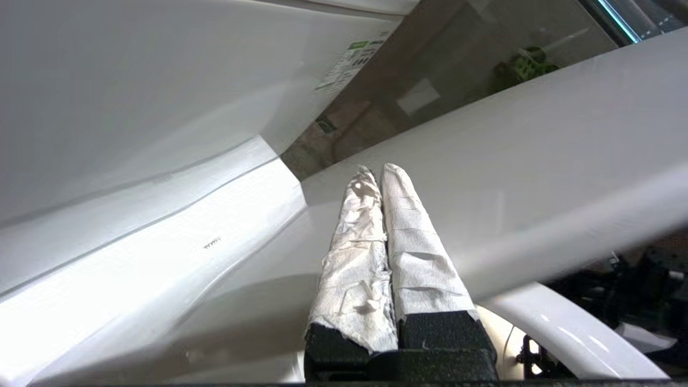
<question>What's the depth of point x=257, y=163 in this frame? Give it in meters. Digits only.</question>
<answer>0.467</answer>
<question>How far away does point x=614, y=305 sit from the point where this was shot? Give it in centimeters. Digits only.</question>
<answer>59.6</answer>
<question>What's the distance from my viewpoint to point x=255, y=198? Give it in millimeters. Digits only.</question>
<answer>481</answer>
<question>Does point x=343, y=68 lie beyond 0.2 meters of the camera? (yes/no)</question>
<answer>Yes</answer>
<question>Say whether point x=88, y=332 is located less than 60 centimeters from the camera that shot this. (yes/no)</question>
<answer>Yes</answer>
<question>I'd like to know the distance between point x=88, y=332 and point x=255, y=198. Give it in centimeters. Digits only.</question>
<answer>23.5</answer>
